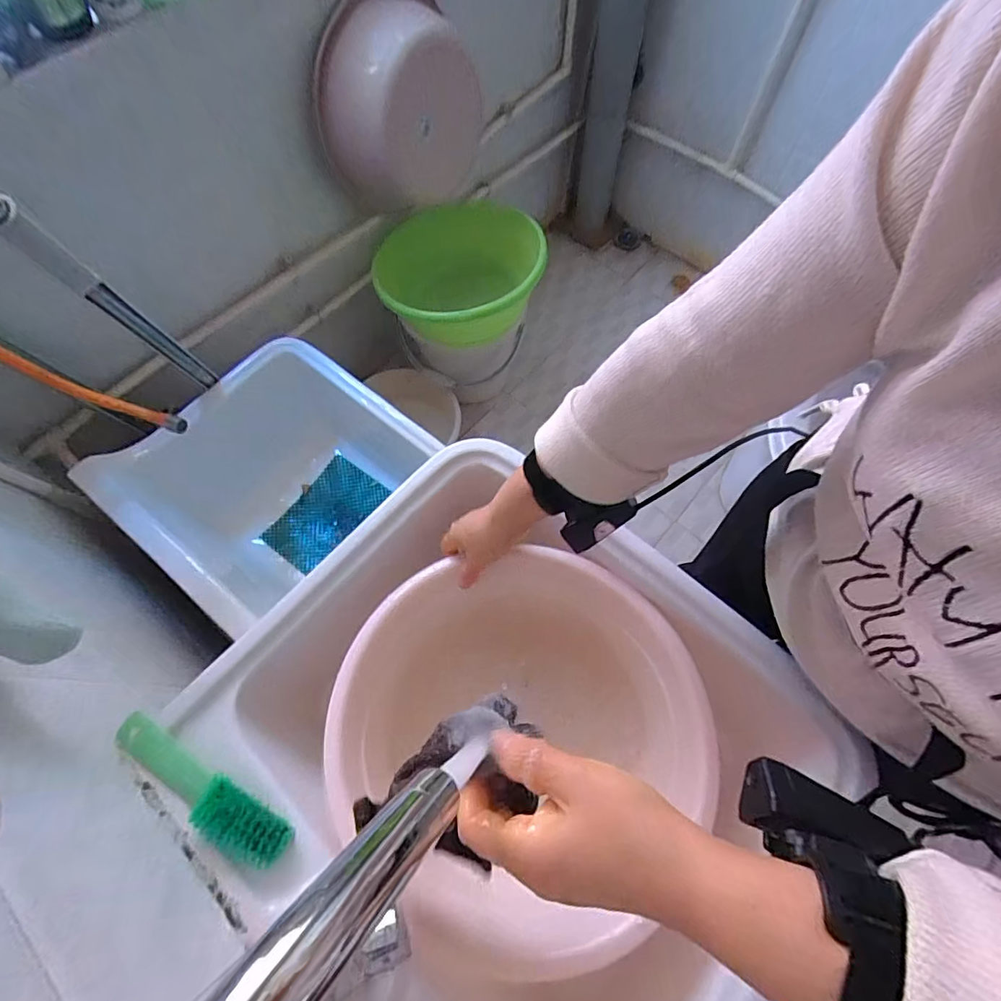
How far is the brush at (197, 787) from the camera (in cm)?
43.2
